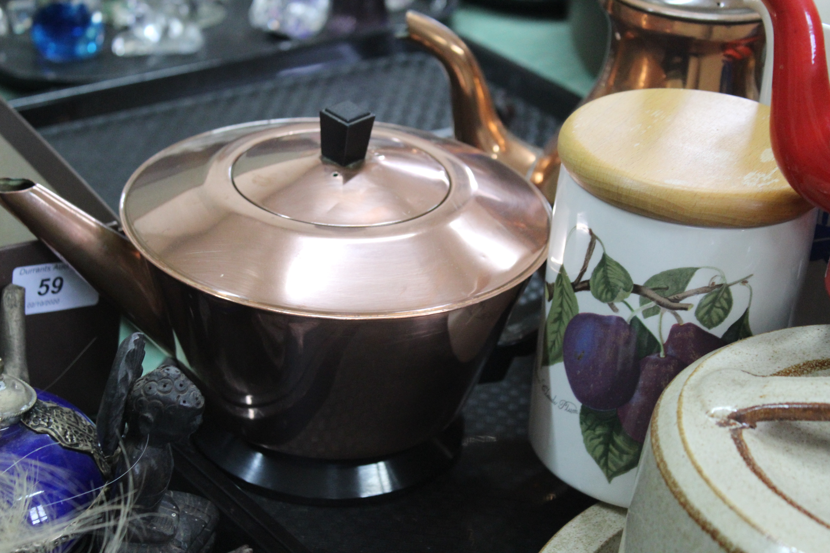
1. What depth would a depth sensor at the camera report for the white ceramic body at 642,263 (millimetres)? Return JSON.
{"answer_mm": 479}
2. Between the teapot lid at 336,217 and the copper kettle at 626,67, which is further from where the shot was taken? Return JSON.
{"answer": "copper kettle"}
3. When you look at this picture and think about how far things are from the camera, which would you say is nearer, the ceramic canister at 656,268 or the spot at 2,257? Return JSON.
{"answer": "ceramic canister at 656,268"}
